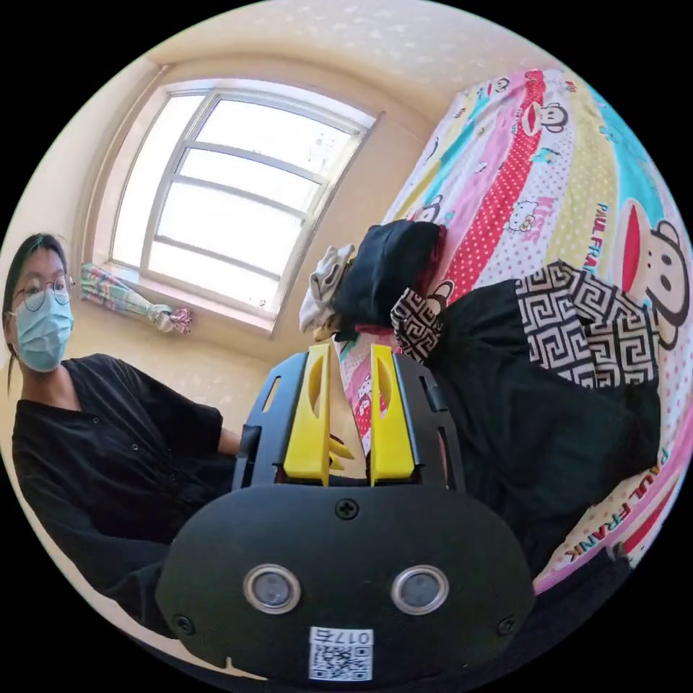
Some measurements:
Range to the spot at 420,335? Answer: 29.6 cm.
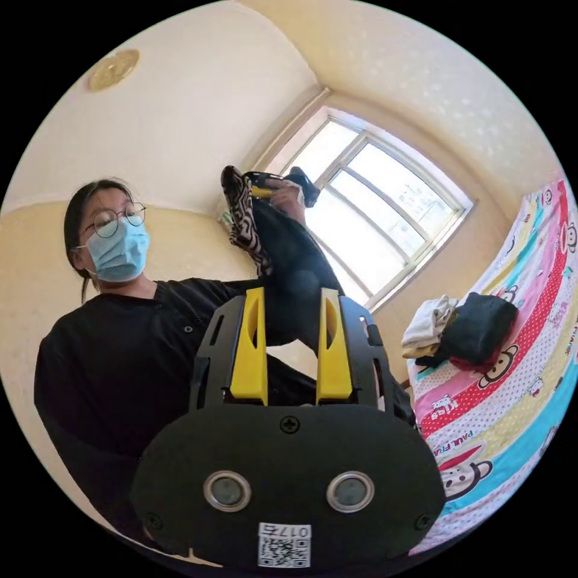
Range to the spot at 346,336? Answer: 8.2 cm.
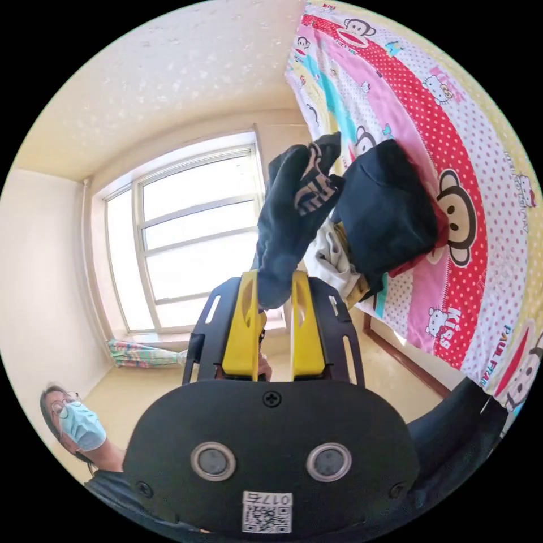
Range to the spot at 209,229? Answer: 120.5 cm.
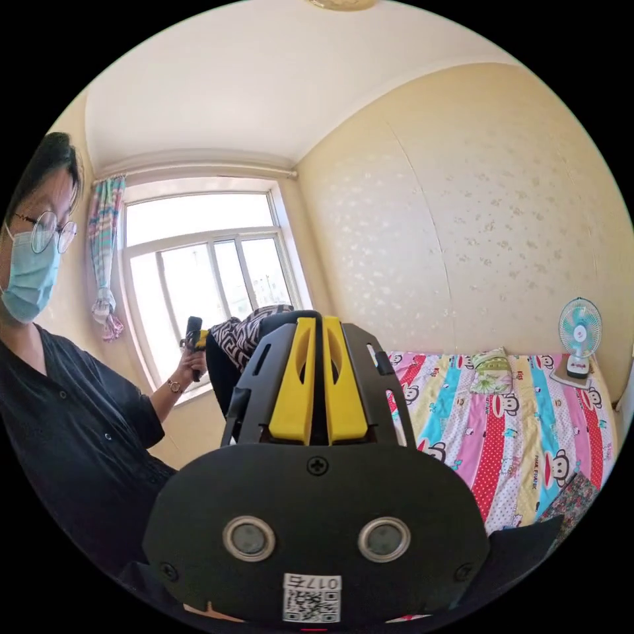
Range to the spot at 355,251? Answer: 152.9 cm.
